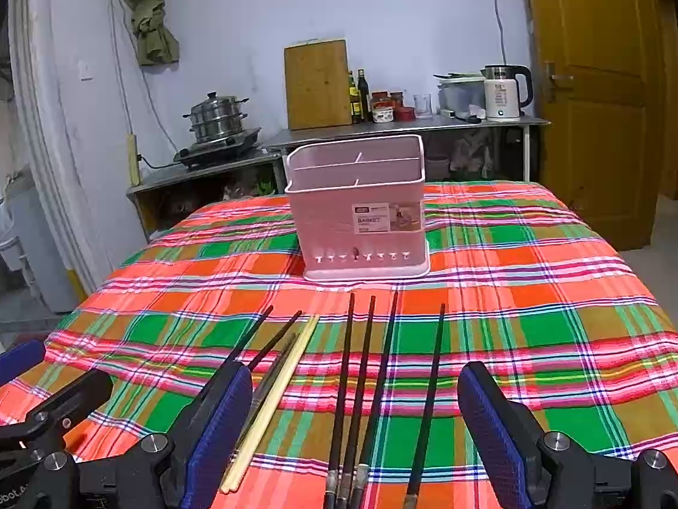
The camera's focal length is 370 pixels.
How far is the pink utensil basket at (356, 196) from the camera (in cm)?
39.3
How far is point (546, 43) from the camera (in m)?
1.201
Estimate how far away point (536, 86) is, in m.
1.341
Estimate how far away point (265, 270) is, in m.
0.459
